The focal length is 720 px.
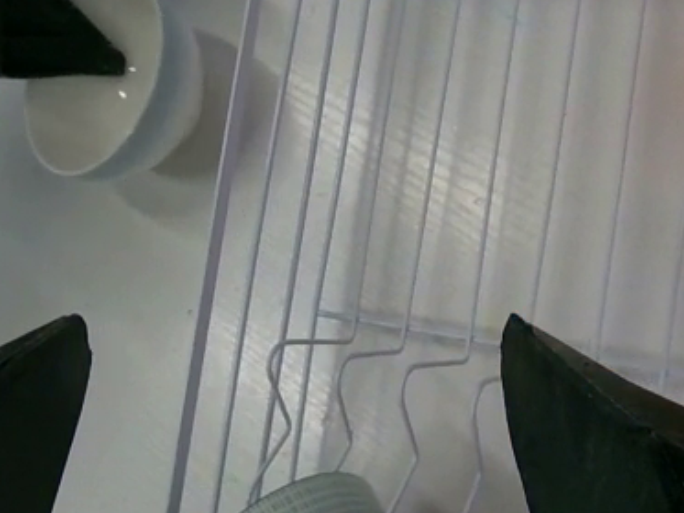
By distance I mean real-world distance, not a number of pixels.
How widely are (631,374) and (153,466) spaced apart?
282 mm

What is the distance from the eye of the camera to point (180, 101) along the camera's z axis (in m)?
0.386

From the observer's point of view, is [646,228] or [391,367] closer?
[646,228]

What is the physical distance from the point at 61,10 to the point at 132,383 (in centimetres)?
22.7

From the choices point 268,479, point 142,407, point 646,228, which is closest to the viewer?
point 646,228

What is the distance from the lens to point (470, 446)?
1.236 feet

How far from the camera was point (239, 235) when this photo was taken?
435 mm

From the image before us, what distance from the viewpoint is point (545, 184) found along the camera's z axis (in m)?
0.375

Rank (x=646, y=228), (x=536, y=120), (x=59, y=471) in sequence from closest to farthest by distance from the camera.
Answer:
(x=59, y=471), (x=646, y=228), (x=536, y=120)

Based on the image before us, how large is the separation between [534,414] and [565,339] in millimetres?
250

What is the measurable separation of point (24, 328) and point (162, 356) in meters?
0.115

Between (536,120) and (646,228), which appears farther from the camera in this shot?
(536,120)

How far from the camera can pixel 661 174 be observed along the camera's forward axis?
13.99 inches

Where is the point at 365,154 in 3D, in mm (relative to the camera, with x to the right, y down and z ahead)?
(13, -58, 411)

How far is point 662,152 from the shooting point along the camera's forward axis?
35.6 cm

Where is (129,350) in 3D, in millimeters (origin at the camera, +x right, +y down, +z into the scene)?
(-136, 60, 457)

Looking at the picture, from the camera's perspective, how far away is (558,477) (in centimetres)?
11.5

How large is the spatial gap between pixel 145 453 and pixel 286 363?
4.46 inches

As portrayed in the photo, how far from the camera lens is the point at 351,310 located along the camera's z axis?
0.406 m

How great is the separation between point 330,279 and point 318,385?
0.199 ft

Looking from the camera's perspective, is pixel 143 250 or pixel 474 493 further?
pixel 143 250

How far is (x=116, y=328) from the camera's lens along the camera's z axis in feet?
1.516

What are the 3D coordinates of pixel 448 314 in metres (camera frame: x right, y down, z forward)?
(0.056, 0.031, 0.387)
